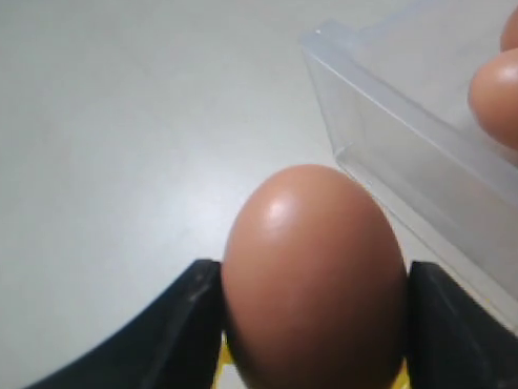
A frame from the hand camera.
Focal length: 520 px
Horizontal position check: is the brown egg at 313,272 right or left of the box at 516,222 in the image?
Answer: Left.
Does sliding the brown egg across to the box at 516,222 bring it closer to the camera or take it farther from the camera?
Answer: Farther.
